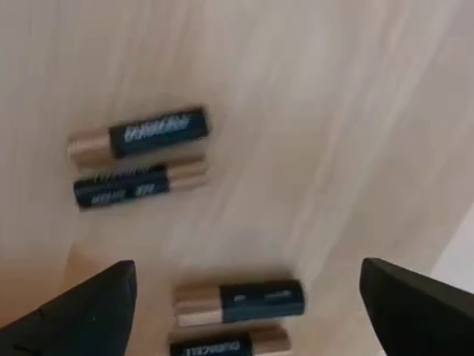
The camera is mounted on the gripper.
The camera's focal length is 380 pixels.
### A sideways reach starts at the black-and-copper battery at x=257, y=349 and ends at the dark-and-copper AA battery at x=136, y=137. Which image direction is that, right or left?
Left

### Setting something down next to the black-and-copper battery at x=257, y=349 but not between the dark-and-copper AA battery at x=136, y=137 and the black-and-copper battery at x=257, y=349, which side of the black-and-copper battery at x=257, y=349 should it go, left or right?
Right

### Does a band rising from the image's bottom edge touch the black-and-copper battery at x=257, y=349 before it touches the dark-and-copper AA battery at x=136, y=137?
Yes

